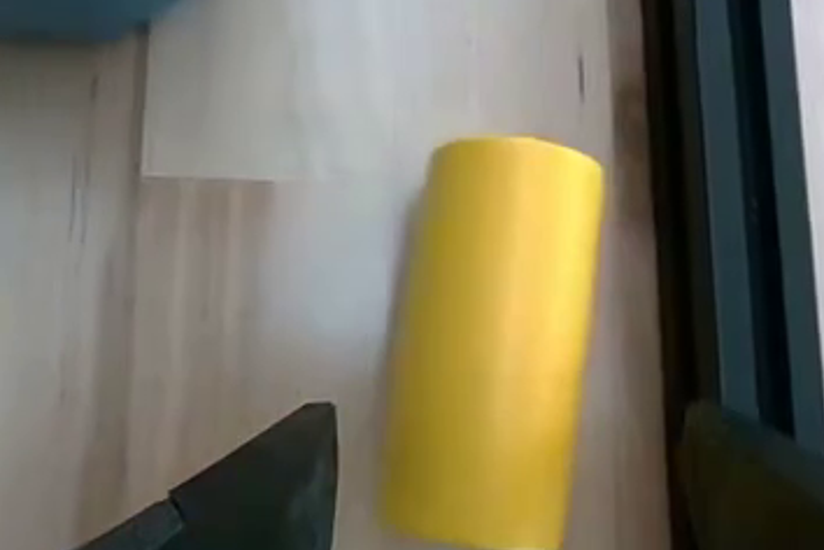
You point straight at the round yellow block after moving 0.00 metres to the left and 0.02 metres up.
